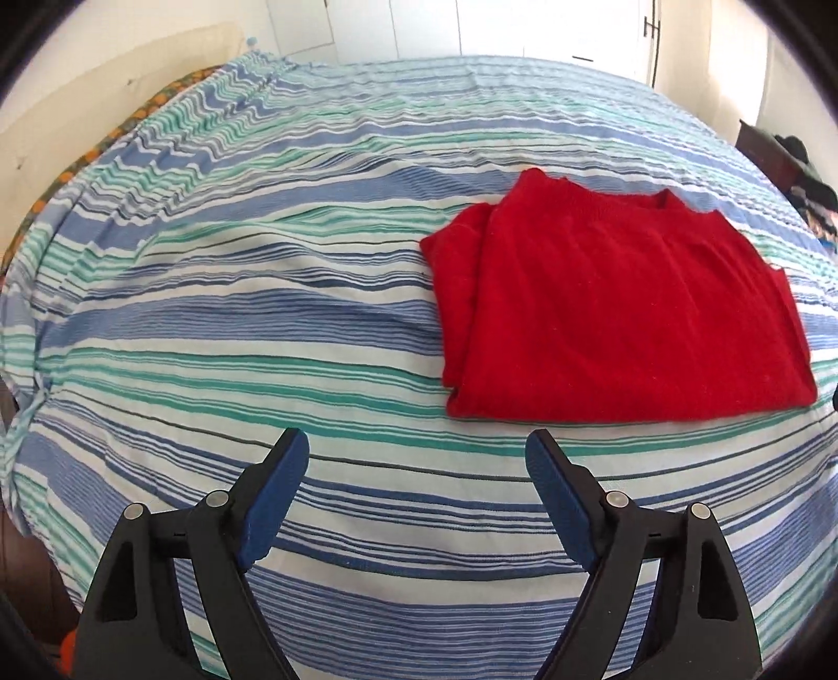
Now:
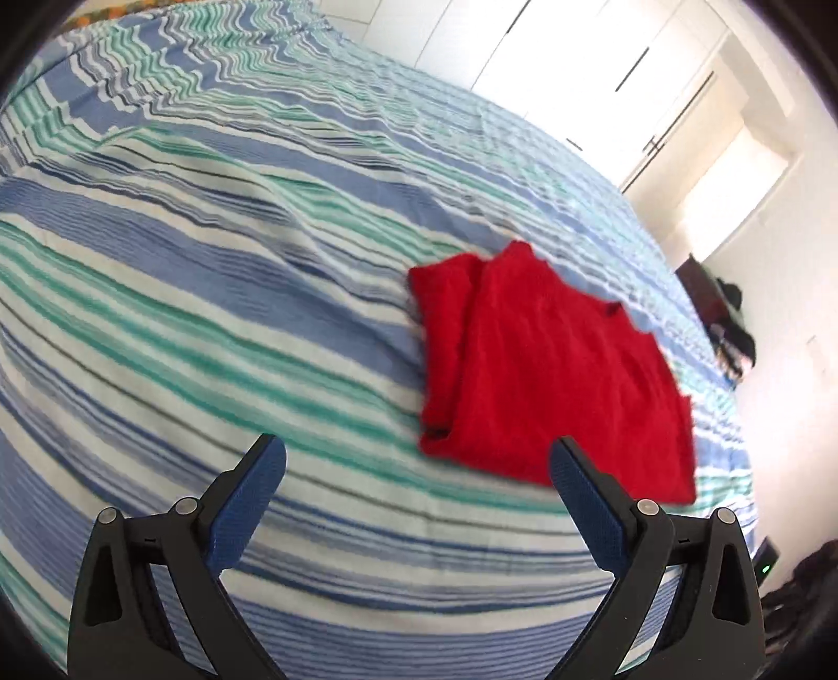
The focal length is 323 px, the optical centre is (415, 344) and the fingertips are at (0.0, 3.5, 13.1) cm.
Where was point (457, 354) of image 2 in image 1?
[470, 308]
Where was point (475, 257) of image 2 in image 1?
[485, 205]
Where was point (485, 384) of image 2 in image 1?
[505, 328]
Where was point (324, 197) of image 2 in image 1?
[328, 215]
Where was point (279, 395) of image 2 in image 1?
[312, 395]
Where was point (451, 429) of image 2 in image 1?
[460, 387]
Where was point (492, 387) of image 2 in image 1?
[518, 329]
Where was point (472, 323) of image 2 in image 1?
[482, 272]
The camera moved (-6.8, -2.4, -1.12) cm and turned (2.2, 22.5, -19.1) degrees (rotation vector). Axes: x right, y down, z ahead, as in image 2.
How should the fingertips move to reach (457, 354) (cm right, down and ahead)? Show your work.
Same point in image 1: (470, 308)
Lens distortion: small
With the camera's turn undone = (470, 308) rotated by (-2.2, -22.5, 19.1) degrees = (351, 319)
Shift in x = 351 - 457 = -106 px
Pixels from centre = 351 - 415 = -64 px
Depth = (focal length * move right - pixels from centre * move ahead) / shift = (323 * (-6.8) - (-64) * (-1.12)) / (-106) = (-2196.4 - 71.68) / (-106) = -2268.08 / (-106) = 21.4 cm
Right of the camera = (x - centre x) * depth / focal length = (457 - 415) * 21.4 / 323 = 2.8 cm
Down from the camera = (y - centre y) * depth / focal length = (354 - 344) * 21.4 / 323 = 0.7 cm
Offset = (right, down, depth) - fingertips = (2.8, 0.7, 21.4) - (0.0, 3.5, 13.1) = (2.8, -2.8, 8.3) cm
Would the fingertips close on that exact spot? no
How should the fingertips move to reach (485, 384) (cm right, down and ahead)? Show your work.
Same point in image 1: (505, 328)
Lens distortion: small
With the camera's turn undone = (505, 328) rotated by (-2.2, -22.5, 19.1) degrees = (376, 349)
Shift in x = 376 - 485 = -109 px
Pixels from centre = 376 - 415 = -39 px
Depth = (focal length * move right - pixels from centre * move ahead) / shift = (323 * (-6.8) - (-39) * (-1.12)) / (-109) = (-2196.4 - 43.68) / (-109) = -2240.08 / (-109) = 20.6 cm
Right of the camera = (x - centre x) * depth / focal length = (485 - 415) * 20.6 / 323 = 4.5 cm
Down from the camera = (y - centre y) * depth / focal length = (384 - 344) * 20.6 / 323 = 2.6 cm
Offset = (right, down, depth) - fingertips = (4.5, 2.6, 20.6) - (0.0, 3.5, 13.1) = (4.5, -0.9, 7.5) cm
Would the fingertips close on that exact spot? no
